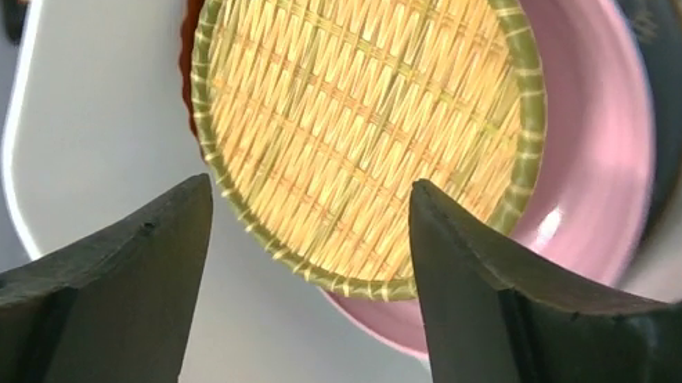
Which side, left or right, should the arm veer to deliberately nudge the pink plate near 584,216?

right

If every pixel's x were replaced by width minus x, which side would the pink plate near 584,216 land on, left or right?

left

